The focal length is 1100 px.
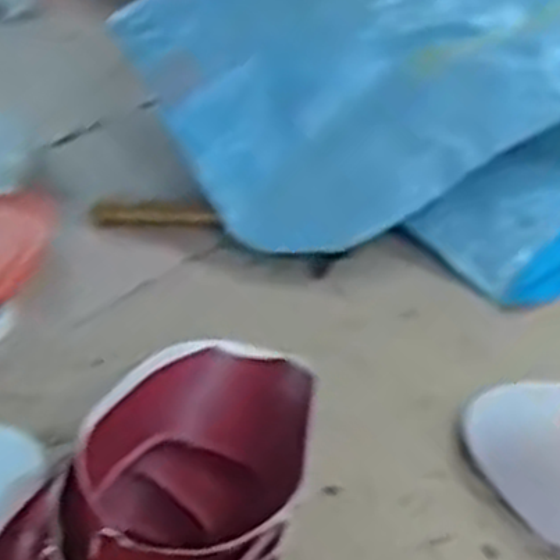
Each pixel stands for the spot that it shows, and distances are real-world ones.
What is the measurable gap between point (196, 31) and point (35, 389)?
1.122ft

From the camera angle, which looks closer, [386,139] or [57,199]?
[386,139]

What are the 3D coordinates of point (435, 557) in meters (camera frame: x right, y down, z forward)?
(0.084, 0.150, 0.589)

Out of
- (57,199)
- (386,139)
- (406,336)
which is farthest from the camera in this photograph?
(57,199)

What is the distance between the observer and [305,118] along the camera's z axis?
860 millimetres

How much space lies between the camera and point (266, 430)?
0.62 meters

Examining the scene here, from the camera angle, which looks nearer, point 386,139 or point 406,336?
point 406,336

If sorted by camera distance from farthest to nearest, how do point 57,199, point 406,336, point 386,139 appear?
point 57,199, point 386,139, point 406,336

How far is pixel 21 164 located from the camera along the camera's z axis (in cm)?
94.0

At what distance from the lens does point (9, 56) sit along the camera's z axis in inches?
49.25

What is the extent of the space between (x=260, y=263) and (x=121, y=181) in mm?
294

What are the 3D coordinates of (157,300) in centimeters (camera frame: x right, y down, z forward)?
(-8.8, 1.5, 80.4)

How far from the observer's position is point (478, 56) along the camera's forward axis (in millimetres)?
841

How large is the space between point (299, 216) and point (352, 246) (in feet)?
0.19

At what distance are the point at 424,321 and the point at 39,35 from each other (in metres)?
0.72

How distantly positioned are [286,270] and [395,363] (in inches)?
5.54

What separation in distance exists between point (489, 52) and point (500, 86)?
2.23 inches

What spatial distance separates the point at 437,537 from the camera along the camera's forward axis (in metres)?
0.60

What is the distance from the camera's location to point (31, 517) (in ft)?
1.79

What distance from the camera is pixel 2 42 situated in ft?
4.11

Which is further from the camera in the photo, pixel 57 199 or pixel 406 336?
pixel 57 199

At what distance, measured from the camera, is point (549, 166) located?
81.3cm

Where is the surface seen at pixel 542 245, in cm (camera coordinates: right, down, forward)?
(19.3, -2.6, 79.8)
